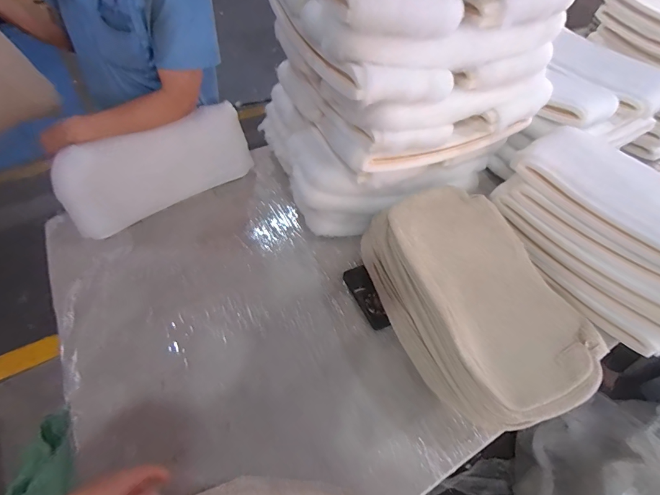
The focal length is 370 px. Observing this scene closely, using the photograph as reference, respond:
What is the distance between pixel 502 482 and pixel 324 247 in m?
1.092

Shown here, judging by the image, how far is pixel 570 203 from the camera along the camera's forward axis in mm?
753

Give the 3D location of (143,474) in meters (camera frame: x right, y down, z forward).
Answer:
(-0.268, 0.327, 0.527)

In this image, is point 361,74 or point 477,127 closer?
point 361,74

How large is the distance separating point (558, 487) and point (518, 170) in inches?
36.41

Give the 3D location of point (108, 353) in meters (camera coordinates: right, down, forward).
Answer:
(-0.445, 0.214, 0.737)

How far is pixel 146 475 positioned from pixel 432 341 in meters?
0.499

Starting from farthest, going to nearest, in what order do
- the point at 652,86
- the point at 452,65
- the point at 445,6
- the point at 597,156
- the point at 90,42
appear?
the point at 652,86
the point at 90,42
the point at 597,156
the point at 452,65
the point at 445,6

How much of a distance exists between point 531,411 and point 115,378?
2.478 feet

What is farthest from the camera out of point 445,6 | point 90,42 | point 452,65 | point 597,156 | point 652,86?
point 652,86

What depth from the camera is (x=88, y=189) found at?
87.3 centimetres

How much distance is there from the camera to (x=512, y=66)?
67.8 centimetres

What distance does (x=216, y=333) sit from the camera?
804 millimetres

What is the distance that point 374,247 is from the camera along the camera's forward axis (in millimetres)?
824

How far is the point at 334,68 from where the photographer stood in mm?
643

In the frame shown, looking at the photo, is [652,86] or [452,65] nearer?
[452,65]

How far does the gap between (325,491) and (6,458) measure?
4.848 ft

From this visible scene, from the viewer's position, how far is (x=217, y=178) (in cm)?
103.8

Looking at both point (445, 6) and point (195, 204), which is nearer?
point (445, 6)

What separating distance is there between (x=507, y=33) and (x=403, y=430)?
726 millimetres

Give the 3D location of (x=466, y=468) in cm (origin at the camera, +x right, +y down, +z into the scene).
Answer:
(49.1, 79.7, 131.9)

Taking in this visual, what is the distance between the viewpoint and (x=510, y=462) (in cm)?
132.9

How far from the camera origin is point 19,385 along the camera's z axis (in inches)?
56.40
